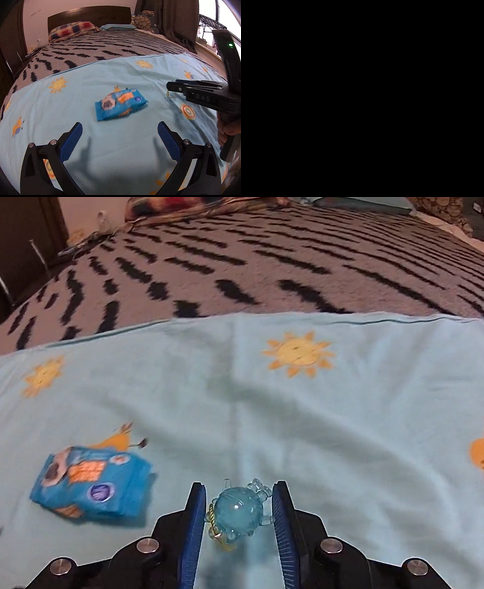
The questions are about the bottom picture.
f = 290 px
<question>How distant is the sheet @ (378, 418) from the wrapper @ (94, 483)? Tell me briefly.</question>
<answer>distance from the wrapper @ (94, 483) to the sheet @ (378, 418) is roughly 18 cm</answer>
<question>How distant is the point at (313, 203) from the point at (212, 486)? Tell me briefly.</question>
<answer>distance from the point at (212, 486) to the point at (313, 203) is roughly 130 cm</answer>
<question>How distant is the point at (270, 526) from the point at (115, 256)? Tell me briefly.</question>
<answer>distance from the point at (115, 256) to the point at (270, 526) is roughly 89 cm</answer>
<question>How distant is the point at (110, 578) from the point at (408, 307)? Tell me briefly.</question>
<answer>distance from the point at (408, 307) to the point at (110, 578) is roughly 38 cm</answer>
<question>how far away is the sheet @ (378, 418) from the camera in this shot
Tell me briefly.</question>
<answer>The range from the camera to the sheet @ (378, 418) is 18 cm.</answer>
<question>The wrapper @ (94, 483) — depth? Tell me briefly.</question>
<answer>From where the picture was taken, the wrapper @ (94, 483) is about 15 cm away.</answer>
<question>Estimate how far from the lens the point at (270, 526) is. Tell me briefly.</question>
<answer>The z-distance from the camera to the point at (270, 526) is 14 cm.</answer>
